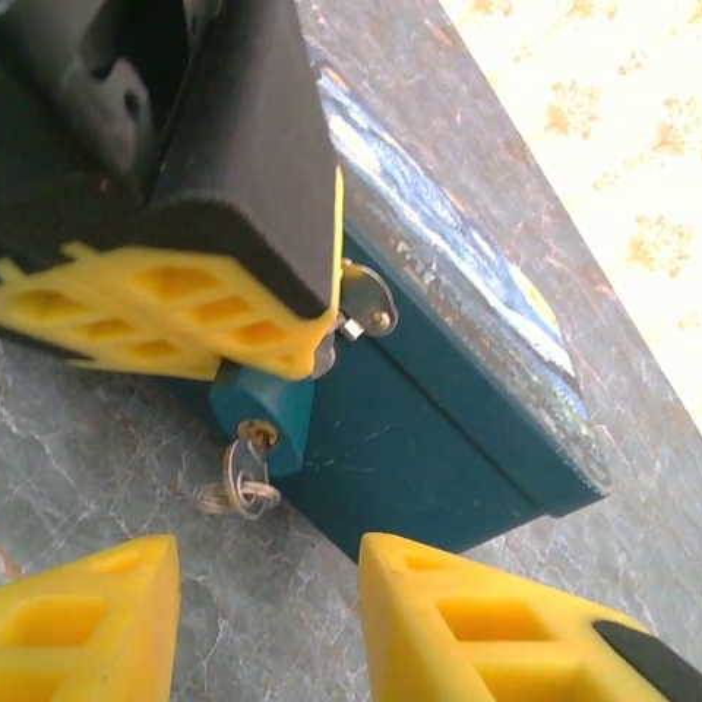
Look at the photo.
The small metal hasp at <366, 310> lies to the gripper's right.
The distance separating the key at <252, 465> from the fingertips is 2.1 cm.
The horizontal and vertical correction to target the padlock at <266, 407> is 0.1 cm to the left and 1.6 cm up.
The along-axis distance from the fingertips to the padlock at <266, 407> works out to 2.2 cm.
